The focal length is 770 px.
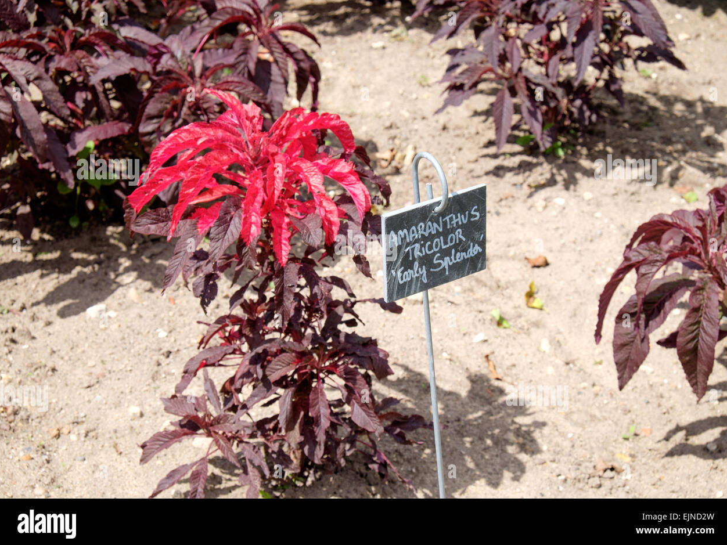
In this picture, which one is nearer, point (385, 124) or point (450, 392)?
point (450, 392)

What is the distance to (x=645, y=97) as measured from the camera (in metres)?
5.08

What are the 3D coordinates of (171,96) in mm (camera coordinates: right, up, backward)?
(-843, 776, -3364)

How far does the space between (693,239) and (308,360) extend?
1511mm

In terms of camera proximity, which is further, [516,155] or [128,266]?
[516,155]

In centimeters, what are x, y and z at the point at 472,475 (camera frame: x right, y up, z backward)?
(44, -81, -306)

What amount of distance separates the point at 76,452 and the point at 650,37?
3.47 meters

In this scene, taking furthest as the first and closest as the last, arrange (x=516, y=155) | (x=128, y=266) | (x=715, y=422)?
(x=516, y=155)
(x=128, y=266)
(x=715, y=422)

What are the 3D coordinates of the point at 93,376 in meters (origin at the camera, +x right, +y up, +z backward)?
(-1.17, -0.45, -3.32)

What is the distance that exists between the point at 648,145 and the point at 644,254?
2140mm

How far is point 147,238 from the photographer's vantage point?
400 cm

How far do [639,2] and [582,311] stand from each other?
1.73 meters

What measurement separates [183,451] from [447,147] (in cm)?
249

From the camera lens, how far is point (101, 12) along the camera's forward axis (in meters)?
3.77

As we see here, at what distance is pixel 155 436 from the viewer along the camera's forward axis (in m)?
2.63

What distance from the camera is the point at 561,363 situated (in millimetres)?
3528

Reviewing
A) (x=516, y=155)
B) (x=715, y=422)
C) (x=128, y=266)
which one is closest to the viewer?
(x=715, y=422)

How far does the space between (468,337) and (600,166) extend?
1602 millimetres

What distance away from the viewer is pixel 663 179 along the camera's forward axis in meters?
4.46

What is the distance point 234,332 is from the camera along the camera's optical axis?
2745mm

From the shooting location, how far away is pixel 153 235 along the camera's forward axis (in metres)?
4.04

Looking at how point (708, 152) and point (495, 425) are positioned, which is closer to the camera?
point (495, 425)

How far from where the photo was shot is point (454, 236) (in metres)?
2.40
